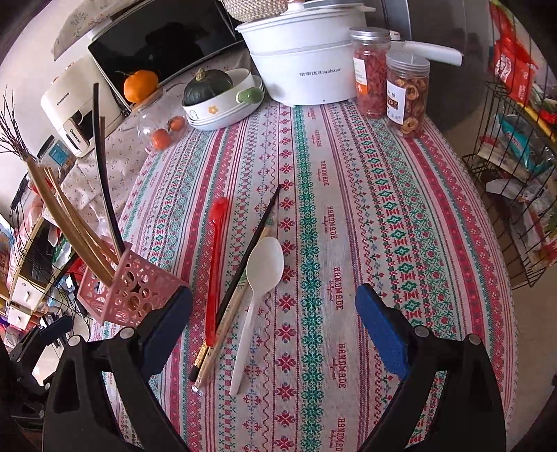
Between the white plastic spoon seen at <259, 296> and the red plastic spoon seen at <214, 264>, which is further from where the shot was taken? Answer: red plastic spoon
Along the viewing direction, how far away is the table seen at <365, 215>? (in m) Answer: 0.212
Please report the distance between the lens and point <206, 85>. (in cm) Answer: 31.3
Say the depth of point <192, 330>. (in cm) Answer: 20.3
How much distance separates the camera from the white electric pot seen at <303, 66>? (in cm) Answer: 25.2
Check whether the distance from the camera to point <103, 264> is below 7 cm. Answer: No
